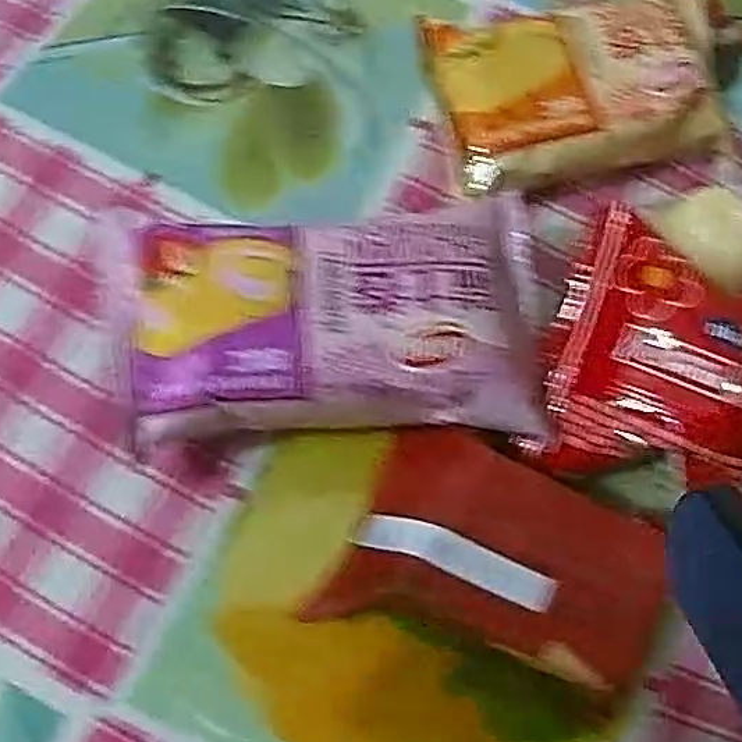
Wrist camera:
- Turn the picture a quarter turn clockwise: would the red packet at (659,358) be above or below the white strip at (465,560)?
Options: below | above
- below
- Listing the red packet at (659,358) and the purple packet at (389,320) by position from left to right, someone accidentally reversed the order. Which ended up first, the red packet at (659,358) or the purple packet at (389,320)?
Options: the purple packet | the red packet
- the red packet
